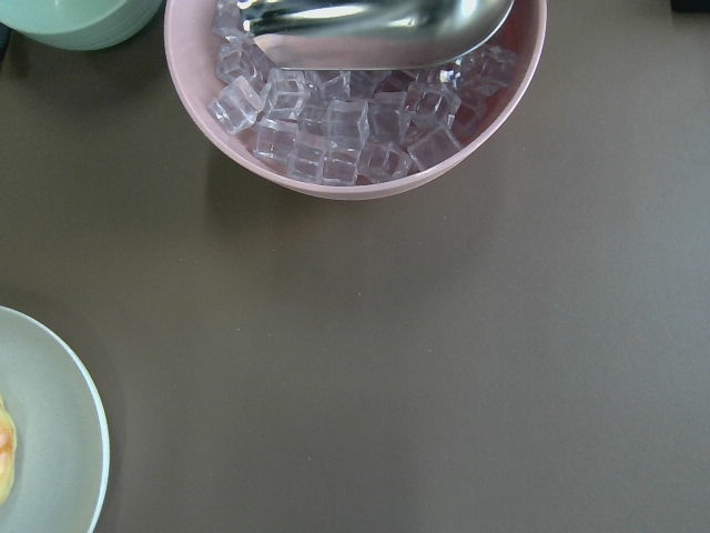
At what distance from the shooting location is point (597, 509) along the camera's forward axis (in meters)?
0.303

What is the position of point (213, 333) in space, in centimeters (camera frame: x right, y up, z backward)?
(-9.5, -4.6, -34.0)

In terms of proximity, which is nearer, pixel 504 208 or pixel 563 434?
pixel 563 434

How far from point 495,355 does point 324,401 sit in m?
0.112

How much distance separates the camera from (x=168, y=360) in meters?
0.340

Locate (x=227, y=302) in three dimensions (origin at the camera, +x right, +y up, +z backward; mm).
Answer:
(-86, -25, -343)

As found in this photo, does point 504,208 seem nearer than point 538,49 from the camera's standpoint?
No

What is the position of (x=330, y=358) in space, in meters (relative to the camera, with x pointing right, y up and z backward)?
(-0.017, -0.060, -0.331)

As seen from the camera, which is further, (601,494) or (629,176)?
(629,176)

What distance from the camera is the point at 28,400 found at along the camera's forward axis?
1.121 feet

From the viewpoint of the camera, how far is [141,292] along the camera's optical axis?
349 millimetres

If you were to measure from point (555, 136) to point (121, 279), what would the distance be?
30.9cm

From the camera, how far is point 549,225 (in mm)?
333

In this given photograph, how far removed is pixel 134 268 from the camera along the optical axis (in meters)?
0.352

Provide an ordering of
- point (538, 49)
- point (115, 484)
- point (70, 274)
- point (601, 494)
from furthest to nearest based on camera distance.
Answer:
point (70, 274) → point (115, 484) → point (601, 494) → point (538, 49)

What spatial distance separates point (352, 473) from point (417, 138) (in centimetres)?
20.6

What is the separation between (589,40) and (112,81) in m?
0.341

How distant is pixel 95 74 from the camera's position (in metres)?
0.379

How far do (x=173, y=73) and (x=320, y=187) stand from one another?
10.1 cm

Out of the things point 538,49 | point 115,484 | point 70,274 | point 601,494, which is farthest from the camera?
point 70,274

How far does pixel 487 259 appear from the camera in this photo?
1.093ft

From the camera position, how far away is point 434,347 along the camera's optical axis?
327 millimetres

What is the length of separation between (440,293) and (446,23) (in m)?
0.158
